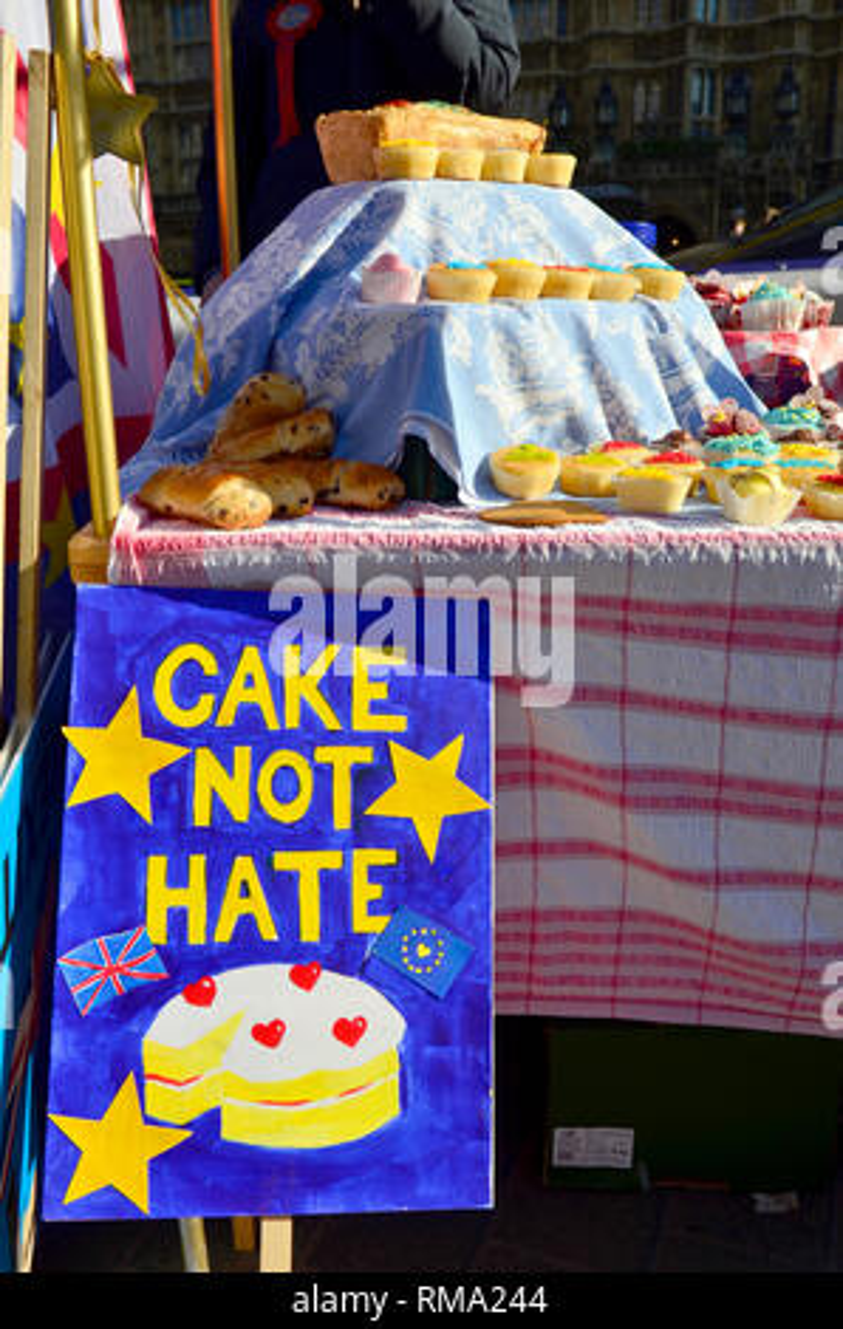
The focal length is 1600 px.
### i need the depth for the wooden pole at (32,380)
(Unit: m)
Roughly 1.455 metres from the viewpoint.

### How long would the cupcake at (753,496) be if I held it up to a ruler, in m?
Maybe 0.073 metres.

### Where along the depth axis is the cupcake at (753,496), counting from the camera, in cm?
About 147.7 centimetres from the camera.

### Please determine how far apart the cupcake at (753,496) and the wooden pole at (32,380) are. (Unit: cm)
Around 67.0 centimetres.

